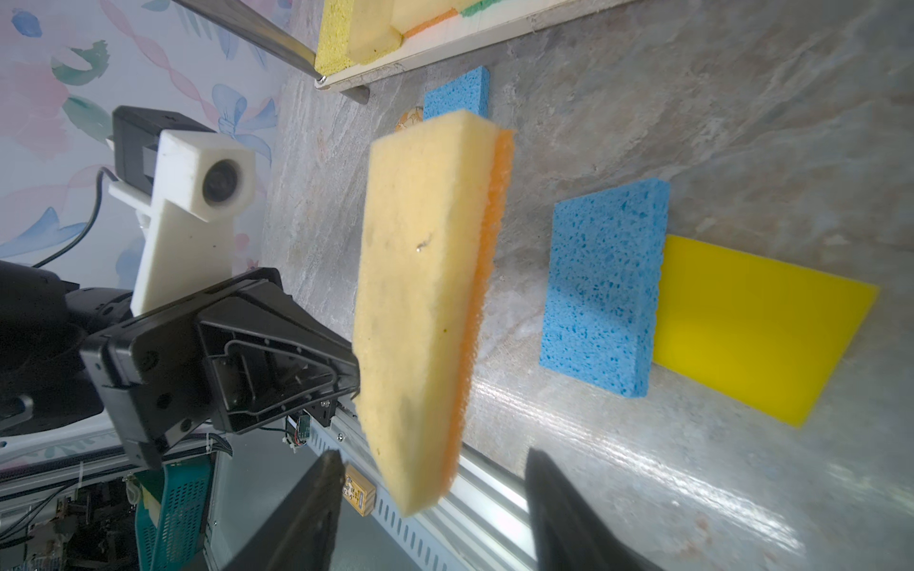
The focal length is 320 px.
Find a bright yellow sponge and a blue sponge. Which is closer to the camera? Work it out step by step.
Bright yellow sponge: at (757, 326), depth ≈ 16.5 cm
Blue sponge: at (603, 287), depth ≈ 20.6 cm
Depths: 16.5 < 20.6
Closer to the camera: bright yellow sponge
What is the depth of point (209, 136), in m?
0.144
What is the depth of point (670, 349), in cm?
18.9
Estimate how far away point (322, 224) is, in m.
0.513
